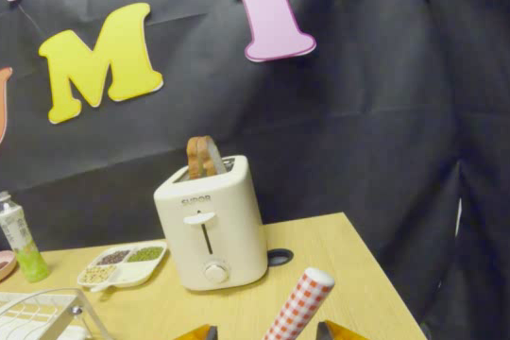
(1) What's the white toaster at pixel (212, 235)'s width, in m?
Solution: Around 0.133 m across.
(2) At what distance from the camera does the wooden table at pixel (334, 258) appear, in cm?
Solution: It's 47.4 cm away.
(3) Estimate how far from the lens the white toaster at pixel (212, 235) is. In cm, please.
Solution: Close to 38.4 cm.
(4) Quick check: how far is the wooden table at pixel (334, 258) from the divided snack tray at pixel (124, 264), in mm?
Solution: The distance is about 379 mm.
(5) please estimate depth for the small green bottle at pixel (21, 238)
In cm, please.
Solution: It's roughly 46.9 cm from the lens.
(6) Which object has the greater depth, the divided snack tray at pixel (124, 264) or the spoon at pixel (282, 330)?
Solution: It would be the divided snack tray.
